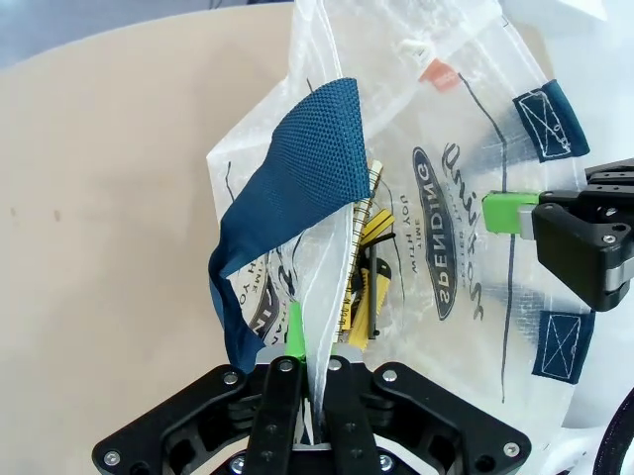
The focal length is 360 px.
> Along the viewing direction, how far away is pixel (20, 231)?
30.3 centimeters
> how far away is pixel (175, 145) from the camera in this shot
36.8 centimeters
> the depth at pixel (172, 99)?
36.3 centimeters
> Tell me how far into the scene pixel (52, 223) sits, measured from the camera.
31.8 centimeters
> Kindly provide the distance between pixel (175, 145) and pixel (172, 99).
5.6 centimeters
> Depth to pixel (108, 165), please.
34.0 centimeters
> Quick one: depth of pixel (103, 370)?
33.9 centimeters
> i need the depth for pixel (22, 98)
29.5 centimeters
